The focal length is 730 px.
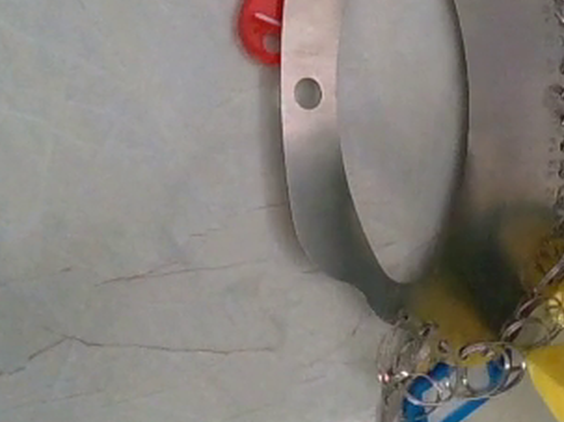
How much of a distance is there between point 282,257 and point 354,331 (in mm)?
36

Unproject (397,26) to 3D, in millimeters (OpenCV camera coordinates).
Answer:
(37, -58, 229)

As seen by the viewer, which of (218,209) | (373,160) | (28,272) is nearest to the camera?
(28,272)

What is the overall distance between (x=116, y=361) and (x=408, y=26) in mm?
134

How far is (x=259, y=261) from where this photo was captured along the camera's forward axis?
0.699 feet

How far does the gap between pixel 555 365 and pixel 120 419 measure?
0.132m

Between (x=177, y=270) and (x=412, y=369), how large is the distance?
8.7 cm

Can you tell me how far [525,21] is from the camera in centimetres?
25.3

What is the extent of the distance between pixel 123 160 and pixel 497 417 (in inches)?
6.33

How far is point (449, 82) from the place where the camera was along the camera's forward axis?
0.787ft

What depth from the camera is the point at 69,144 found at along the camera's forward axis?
188mm

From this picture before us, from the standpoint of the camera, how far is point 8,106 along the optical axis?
0.594 feet

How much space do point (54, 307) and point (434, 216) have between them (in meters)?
0.122

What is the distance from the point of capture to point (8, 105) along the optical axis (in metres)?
0.181

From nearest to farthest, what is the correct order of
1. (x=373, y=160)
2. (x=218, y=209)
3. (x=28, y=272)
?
1. (x=28, y=272)
2. (x=218, y=209)
3. (x=373, y=160)

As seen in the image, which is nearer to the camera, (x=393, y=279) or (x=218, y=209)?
(x=218, y=209)

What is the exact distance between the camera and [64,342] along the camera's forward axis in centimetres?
19.0

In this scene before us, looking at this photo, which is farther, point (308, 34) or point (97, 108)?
point (308, 34)

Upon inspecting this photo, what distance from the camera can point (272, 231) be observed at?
0.703 feet

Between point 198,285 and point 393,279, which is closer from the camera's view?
point 198,285

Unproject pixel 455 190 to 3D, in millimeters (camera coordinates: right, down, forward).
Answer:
(59, -7, 244)

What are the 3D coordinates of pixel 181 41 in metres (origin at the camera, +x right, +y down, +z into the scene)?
(-0.027, -0.046, 0.199)

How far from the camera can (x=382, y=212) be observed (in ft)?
0.758
